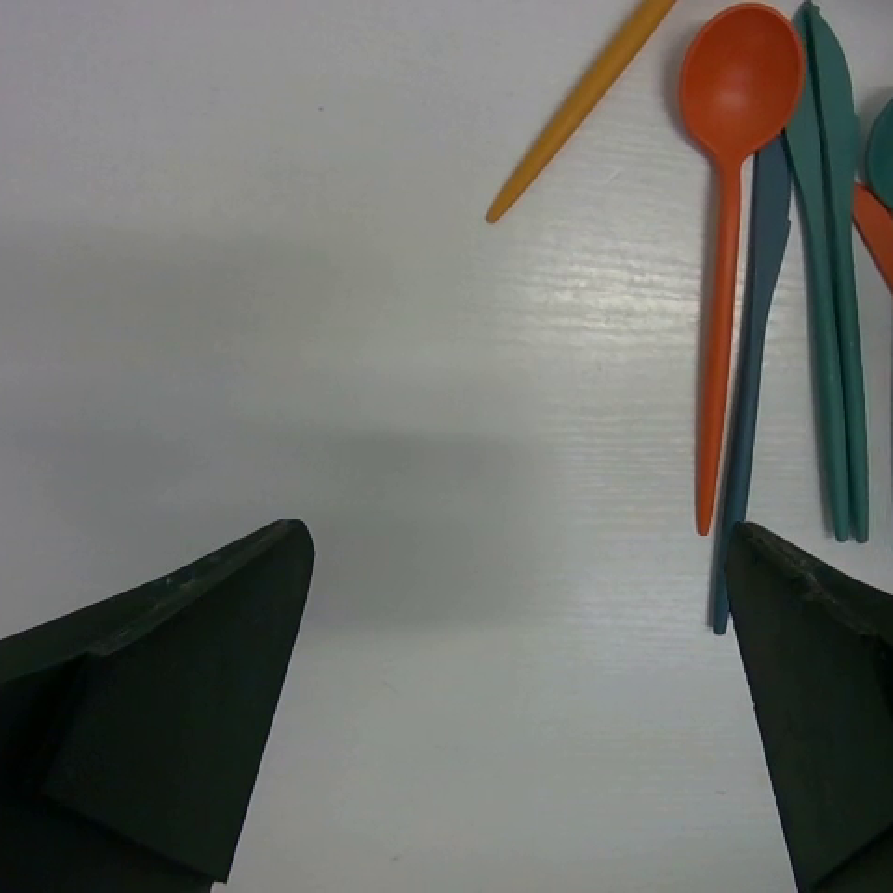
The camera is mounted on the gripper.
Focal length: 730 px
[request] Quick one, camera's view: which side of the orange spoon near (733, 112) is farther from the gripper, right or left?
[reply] right
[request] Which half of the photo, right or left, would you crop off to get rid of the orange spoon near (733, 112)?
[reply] right
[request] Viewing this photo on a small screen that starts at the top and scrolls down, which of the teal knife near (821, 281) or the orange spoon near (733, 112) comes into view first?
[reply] the orange spoon
